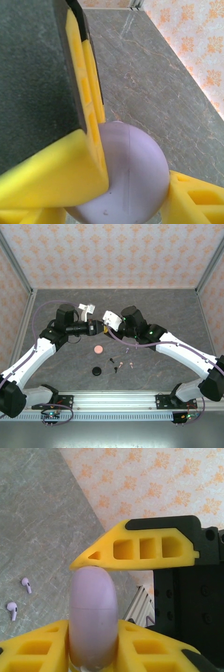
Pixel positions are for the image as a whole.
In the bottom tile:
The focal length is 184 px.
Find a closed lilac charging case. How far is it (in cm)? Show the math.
Pixel: (93, 607)
Endpoints: (68, 619), (117, 619)
Size in the image = 117 − 68 = 49 px
Physical size ≈ 2.0 cm
Depth = focal length × physical size / size in the image = 184 × 2.0 / 49 = 7.5 cm
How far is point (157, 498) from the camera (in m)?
0.648
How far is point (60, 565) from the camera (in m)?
0.470
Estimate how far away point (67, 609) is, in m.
0.429
